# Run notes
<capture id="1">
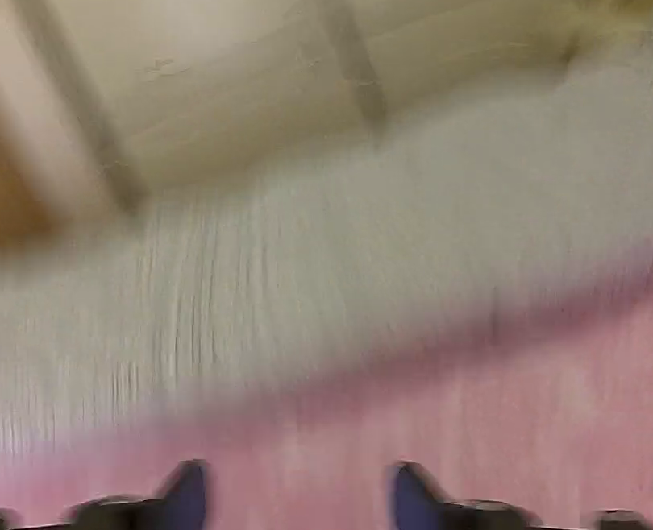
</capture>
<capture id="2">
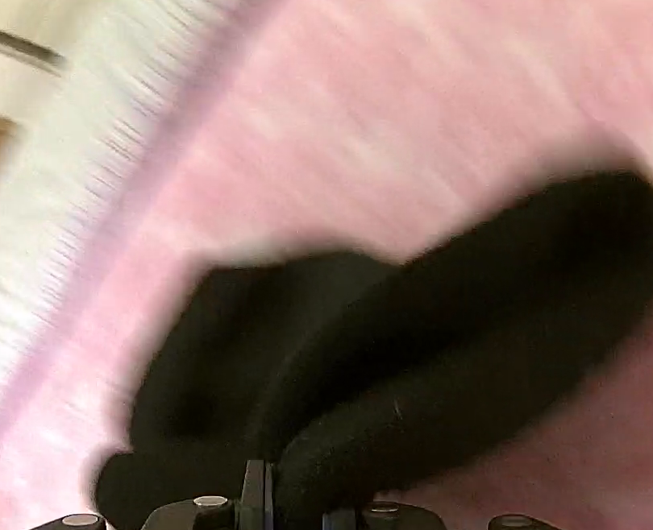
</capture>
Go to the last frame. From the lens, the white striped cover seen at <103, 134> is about 0.785 m away.
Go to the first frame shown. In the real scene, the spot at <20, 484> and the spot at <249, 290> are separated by 0.465 m, point to point.
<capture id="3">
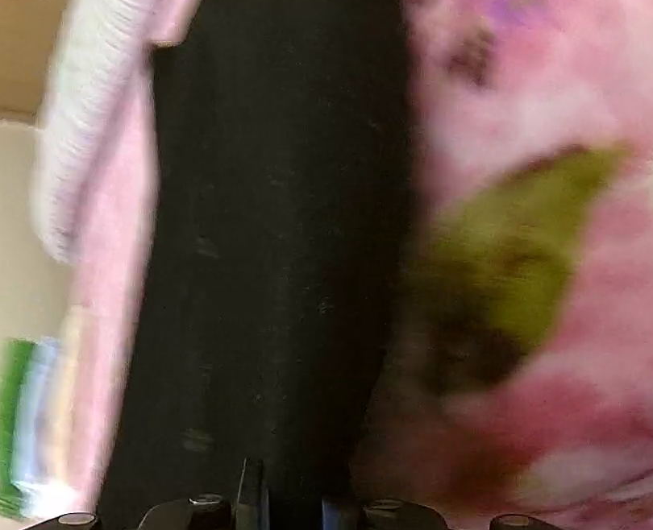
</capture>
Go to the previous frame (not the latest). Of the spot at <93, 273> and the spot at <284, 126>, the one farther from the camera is the spot at <93, 273>.
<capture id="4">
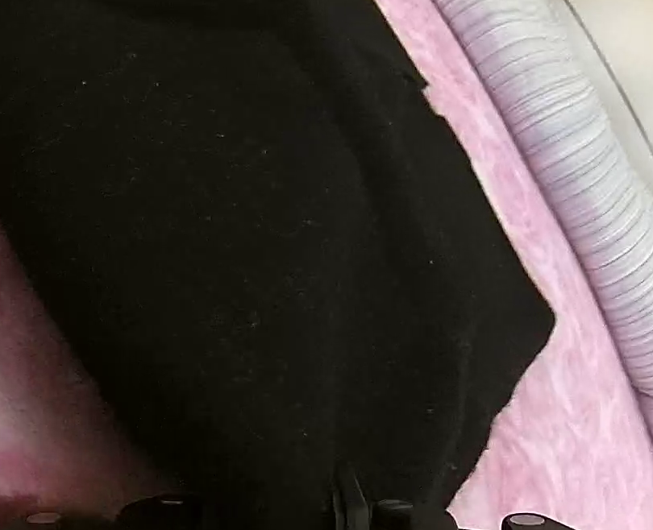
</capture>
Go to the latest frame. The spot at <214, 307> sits 0.135 m from the camera.
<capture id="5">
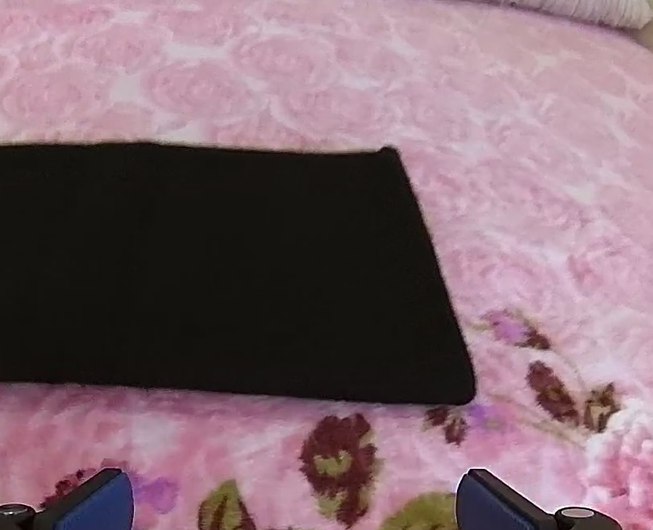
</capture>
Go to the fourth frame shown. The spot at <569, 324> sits 0.607 m from the camera.
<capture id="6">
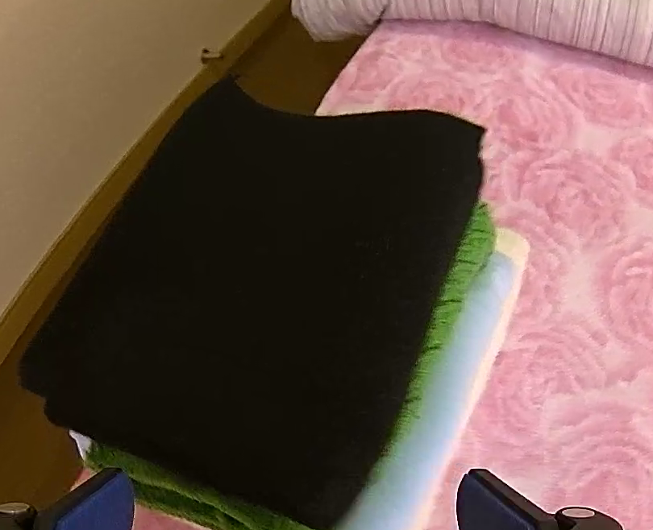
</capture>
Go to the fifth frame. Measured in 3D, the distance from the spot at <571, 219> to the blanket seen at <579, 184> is 0.080 m.
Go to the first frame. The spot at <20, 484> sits 0.780 m from the camera.
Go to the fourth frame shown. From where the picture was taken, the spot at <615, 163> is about 0.841 m away.
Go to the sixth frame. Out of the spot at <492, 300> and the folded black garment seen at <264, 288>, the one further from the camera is the spot at <492, 300>.
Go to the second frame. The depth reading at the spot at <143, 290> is 0.681 m.
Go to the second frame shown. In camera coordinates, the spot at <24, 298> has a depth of 0.940 m.
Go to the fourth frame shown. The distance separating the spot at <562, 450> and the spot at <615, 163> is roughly 0.571 m.
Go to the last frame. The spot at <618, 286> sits 0.494 m from the camera.
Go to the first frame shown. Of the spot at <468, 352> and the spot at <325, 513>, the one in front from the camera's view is the spot at <325, 513>.
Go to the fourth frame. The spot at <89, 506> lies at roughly 0.111 m from the camera.
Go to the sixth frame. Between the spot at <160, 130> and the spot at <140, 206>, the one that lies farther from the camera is the spot at <160, 130>.
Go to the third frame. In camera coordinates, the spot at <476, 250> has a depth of 0.157 m.
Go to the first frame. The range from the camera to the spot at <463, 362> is 0.684 m.
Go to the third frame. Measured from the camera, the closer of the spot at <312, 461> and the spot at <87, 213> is the spot at <312, 461>.
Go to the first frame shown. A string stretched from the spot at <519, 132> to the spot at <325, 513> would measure 0.562 m.
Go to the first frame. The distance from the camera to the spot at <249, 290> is 0.765 m.
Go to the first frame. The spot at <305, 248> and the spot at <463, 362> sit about 0.249 m from each other.
